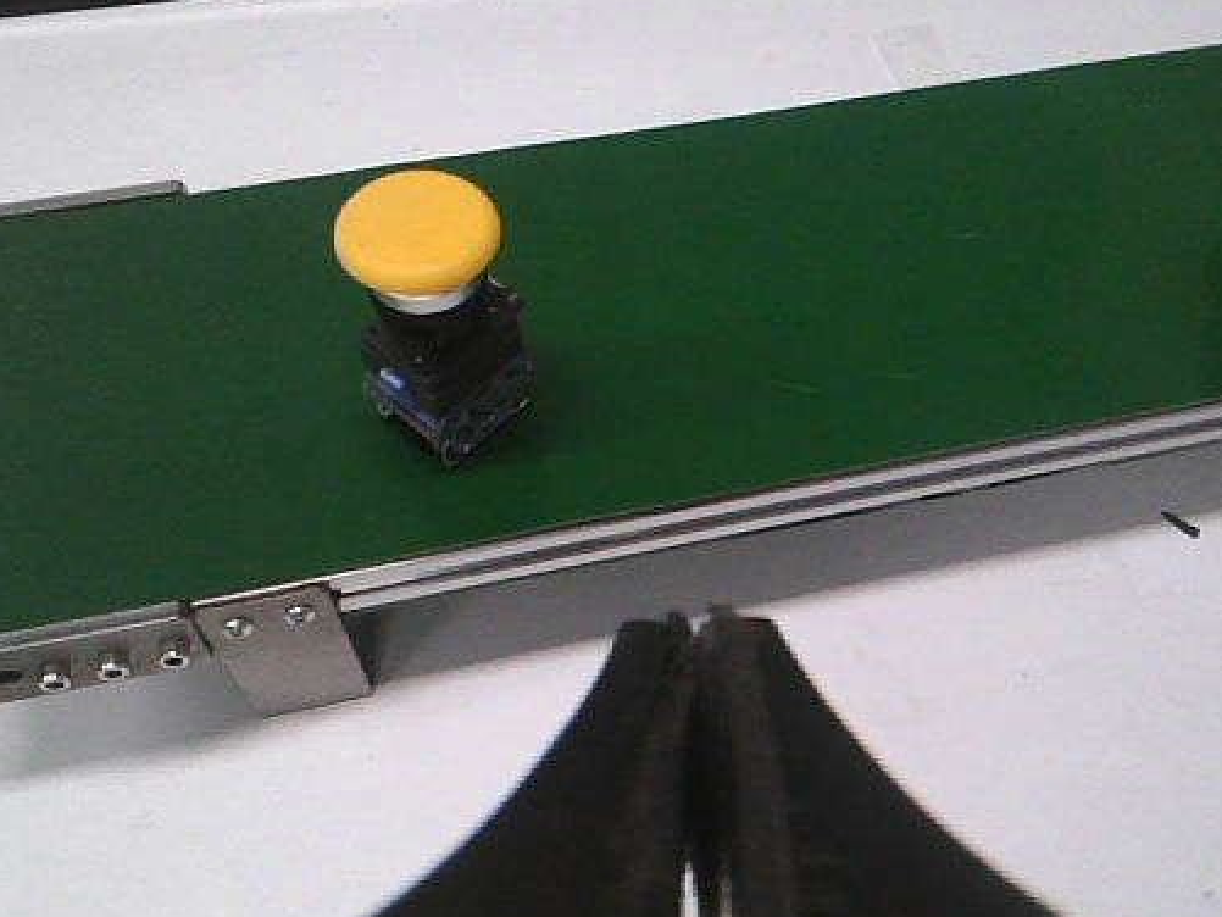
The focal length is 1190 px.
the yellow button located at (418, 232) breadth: 1.5 inches
